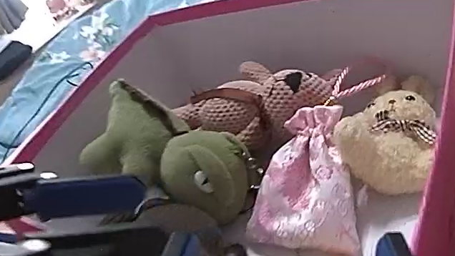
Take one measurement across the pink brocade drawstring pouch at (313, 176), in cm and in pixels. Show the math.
Real size ≈ 9.3 cm
Opposite edges: (302, 248), (325, 106)
Size in pixels = sqrt((325 - 302)^2 + (248 - 106)^2) = 144 px
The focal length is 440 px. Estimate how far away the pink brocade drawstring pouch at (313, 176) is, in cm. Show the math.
Depth = focal length * real size / size in pixels = 440 * 9.3 / 144 = 28.4 cm
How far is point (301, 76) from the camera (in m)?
0.307
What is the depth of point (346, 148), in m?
0.266
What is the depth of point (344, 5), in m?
0.320
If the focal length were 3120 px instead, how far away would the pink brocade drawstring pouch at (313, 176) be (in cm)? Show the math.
Depth = focal length * real size / size in pixels = 3120 * 9.3 / 144 = 201.5 cm
